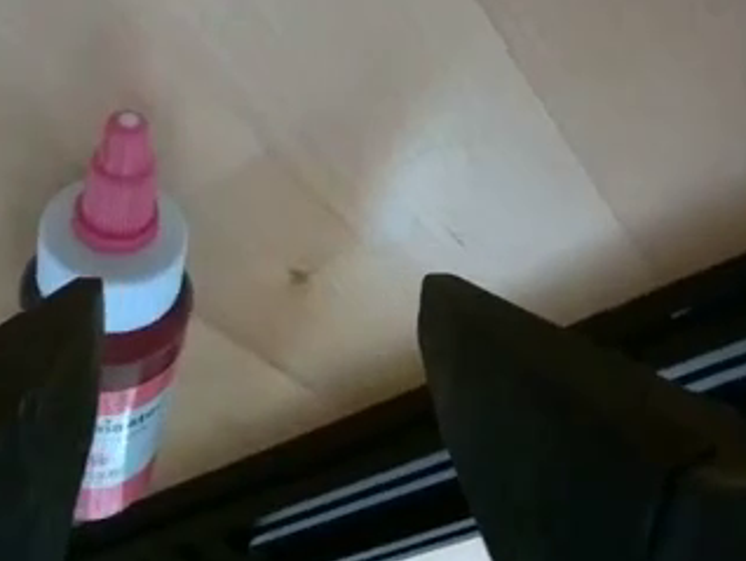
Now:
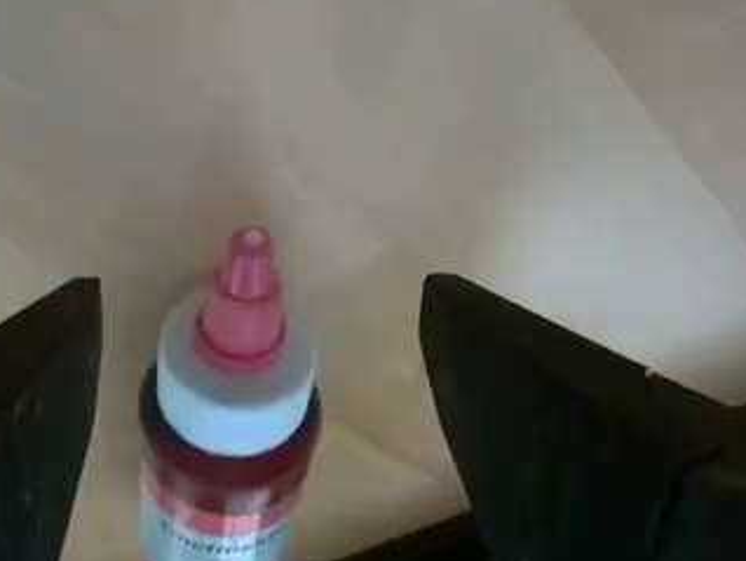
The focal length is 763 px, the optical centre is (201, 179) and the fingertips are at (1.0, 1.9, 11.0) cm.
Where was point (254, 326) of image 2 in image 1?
[128, 206]
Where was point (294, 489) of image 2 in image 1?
[167, 369]
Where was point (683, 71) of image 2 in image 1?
[532, 3]
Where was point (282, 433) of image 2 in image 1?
[155, 311]
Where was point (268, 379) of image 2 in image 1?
[142, 258]
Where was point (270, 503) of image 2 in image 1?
[143, 381]
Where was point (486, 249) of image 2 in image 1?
[361, 164]
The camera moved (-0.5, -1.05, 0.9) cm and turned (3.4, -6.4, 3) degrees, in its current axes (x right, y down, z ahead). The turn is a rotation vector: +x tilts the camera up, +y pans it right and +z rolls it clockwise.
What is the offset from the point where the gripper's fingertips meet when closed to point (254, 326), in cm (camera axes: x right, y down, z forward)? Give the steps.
Same point in image 1: (128, 206)
Lens distortion: small
Corrected for the turn = (128, 206) rotated by (-3.4, 6.4, -3) degrees = (216, 253)
Shift in y = 253 - 326 = -73 px
Pixels from centre = 253 - 179 = 74 px
Depth = (focal length · move down - pixels from centre · move ahead) / shift = (763 · (-1.05) - 74 · 0.9) / (-73) = (-801.15 - 66.6) / (-73) = -867.75 / (-73) = 11.9 cm
Right of the camera = (x - centre x) · depth / focal length = (254 - 201) · 11.9 / 763 = 0.8 cm
Down from the camera = (y - centre y) · depth / focal length = (326 - 179) · 11.9 / 763 = 2.3 cm
From the fingertips = (right, down, depth) - fingertips = (0.8, 2.3, 11.9) - (1.0, 1.9, 11.0) = (-0.2, 0.4, 0.9) cm
Is that point where the fingertips would close? maybe
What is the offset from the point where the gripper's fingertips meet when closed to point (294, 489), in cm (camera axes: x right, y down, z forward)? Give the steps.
Same point in image 1: (167, 369)
Lens distortion: small
Corrected for the turn = (167, 369) rotated by (-3.4, 6.4, -3) degrees = (264, 418)
Shift in y = 418 - 489 = -71 px
Pixels from centre = 418 - 179 = 239 px
Depth = (focal length · move down - pixels from centre · move ahead) / shift = (763 · (-1.05) - 239 · 0.9) / (-71) = (-801.15 - 215.1) / (-71) = -1016.25 / (-71) = 14.3 cm
Right of the camera = (x - centre x) · depth / focal length = (294 - 201) · 14.3 / 763 = 1.7 cm
Down from the camera = (y - centre y) · depth / focal length = (489 - 179) · 14.3 / 763 = 5.8 cm
From the fingertips = (right, down, depth) - fingertips = (1.7, 5.8, 14.3) - (1.0, 1.9, 11.0) = (0.7, 3.9, 3.3) cm
Is that point where the fingertips would close? no
